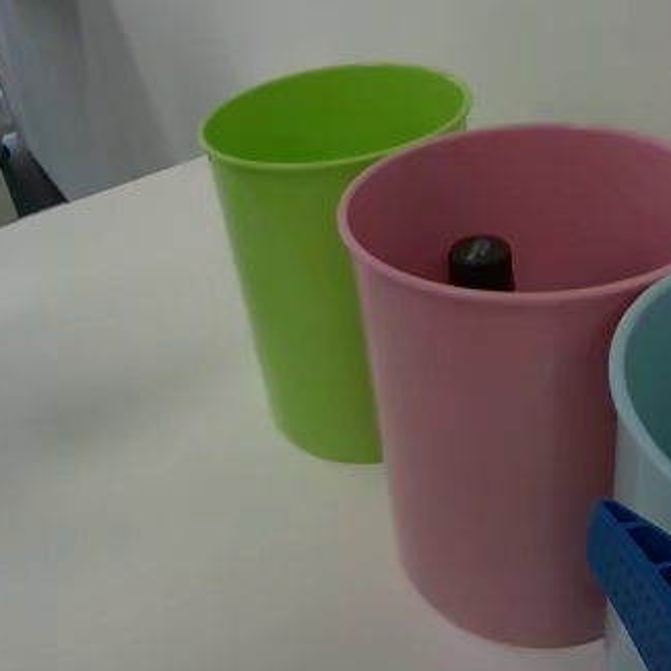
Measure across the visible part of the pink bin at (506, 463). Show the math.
True span ≈ 26.7 cm
Opposite edges: (417, 590), (562, 126)
Span in the image = √((562 − 417)² + (590 − 126)²) = 486 px
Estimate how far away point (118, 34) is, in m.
1.45
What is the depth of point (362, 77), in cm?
54.7
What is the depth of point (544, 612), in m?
0.41
